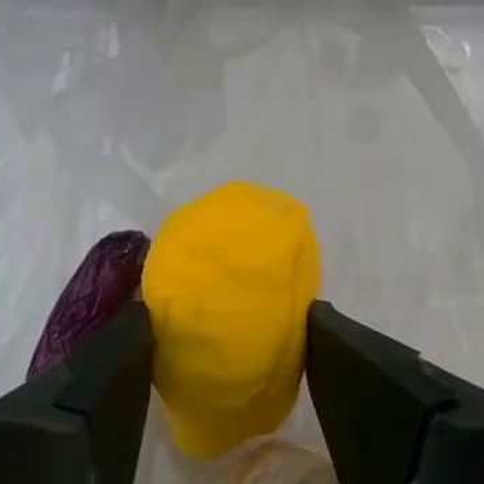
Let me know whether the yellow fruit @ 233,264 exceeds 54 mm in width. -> no
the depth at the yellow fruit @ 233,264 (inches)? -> 3.5
